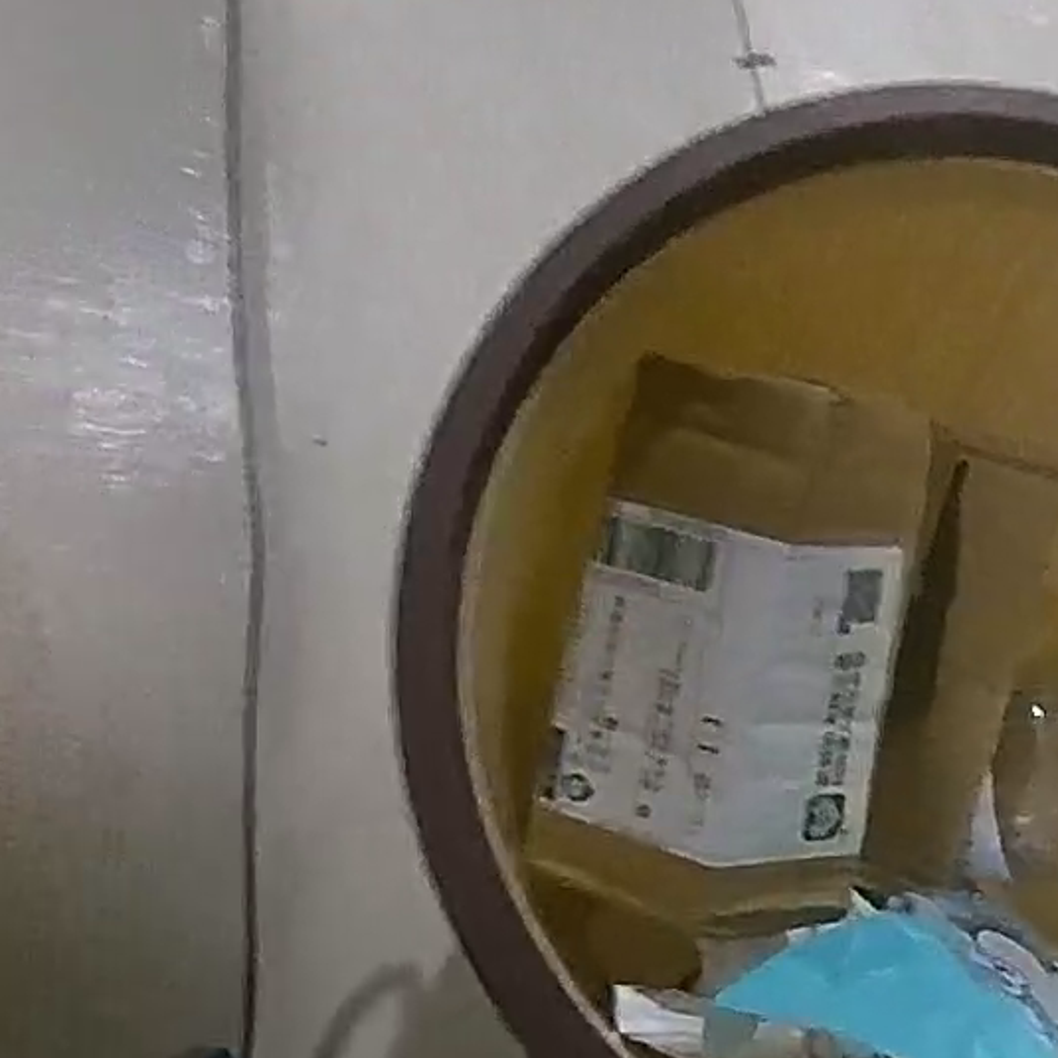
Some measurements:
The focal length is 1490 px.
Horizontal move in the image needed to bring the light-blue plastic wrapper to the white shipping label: left.
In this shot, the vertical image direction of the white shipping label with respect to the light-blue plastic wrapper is up.
